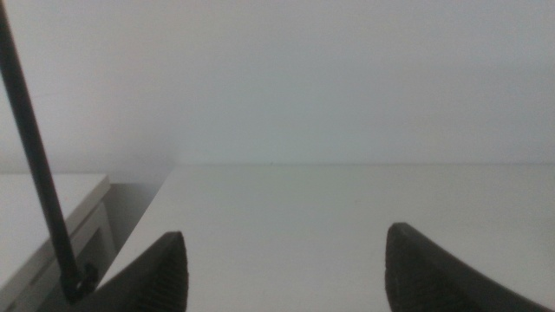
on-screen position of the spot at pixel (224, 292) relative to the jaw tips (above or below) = Below.
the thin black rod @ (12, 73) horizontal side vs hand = Left.
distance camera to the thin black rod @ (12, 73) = 380 mm.
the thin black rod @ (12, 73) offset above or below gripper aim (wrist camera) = Up: 11 mm.
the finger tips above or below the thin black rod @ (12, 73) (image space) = Below.
